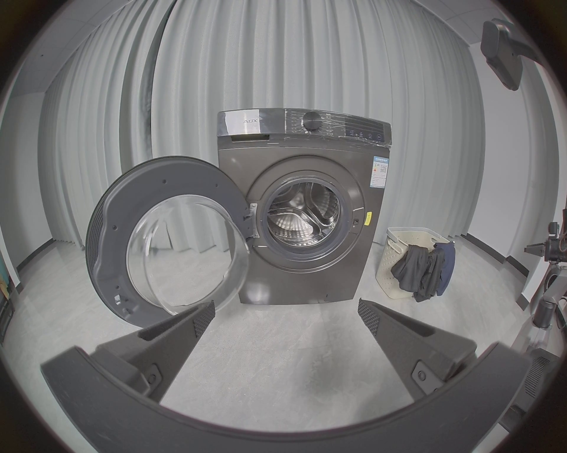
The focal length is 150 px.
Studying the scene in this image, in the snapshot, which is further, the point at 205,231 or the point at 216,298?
the point at 205,231

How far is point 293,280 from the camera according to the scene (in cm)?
64.8

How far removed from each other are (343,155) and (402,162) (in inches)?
36.28

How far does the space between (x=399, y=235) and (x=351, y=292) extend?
0.471m

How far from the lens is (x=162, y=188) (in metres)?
0.250

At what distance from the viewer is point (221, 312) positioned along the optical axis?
0.670 meters

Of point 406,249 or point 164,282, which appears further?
point 164,282

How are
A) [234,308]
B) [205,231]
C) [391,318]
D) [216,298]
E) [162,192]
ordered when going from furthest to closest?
[205,231] > [234,308] > [216,298] > [162,192] > [391,318]

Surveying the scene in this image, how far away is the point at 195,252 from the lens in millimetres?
1134

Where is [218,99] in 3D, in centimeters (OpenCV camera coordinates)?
(-41.4, -80.3, 75.6)

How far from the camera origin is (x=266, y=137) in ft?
1.402

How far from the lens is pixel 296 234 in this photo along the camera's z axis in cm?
83.0

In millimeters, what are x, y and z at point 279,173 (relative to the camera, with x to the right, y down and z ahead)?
(-13, -170, 483)

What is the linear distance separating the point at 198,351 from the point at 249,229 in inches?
22.22

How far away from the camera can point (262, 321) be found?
644 mm

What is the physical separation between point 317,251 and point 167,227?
113.4 centimetres

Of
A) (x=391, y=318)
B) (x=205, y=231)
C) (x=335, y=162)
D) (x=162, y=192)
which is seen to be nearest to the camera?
(x=391, y=318)

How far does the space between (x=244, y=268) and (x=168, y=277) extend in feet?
2.748

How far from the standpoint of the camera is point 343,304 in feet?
2.387

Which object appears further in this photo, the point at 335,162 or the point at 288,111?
the point at 335,162

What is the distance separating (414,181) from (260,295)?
1.449m

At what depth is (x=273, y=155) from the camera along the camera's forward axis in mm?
451

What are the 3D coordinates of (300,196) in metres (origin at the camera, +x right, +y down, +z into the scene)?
(0.089, -0.154, 0.799)
